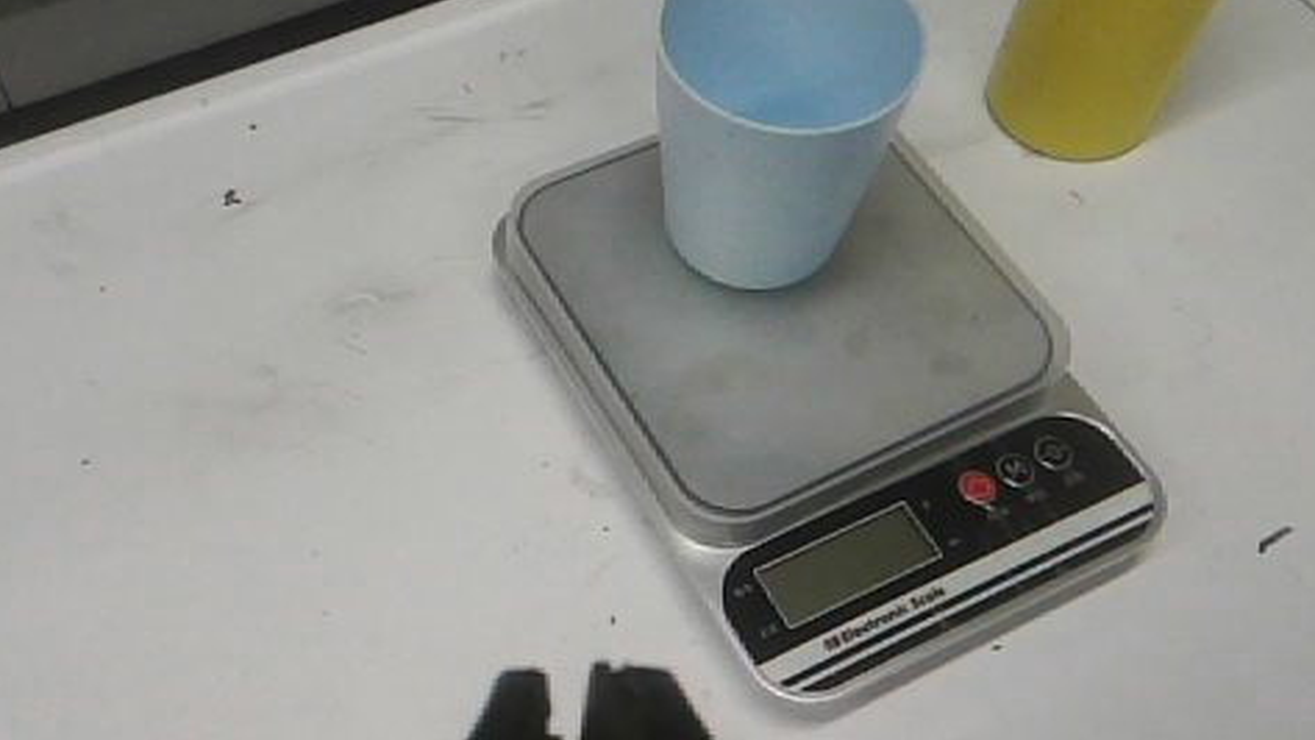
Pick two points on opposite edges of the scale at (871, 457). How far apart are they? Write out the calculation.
Physical size ≈ 14.4 cm
Edge pixels: (639, 491), (1005, 263)
Apparent size = √((1005 - 639)² + (491 - 263)²) = 431 px
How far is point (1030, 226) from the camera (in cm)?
50.4
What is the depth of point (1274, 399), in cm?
46.7
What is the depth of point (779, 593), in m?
0.40
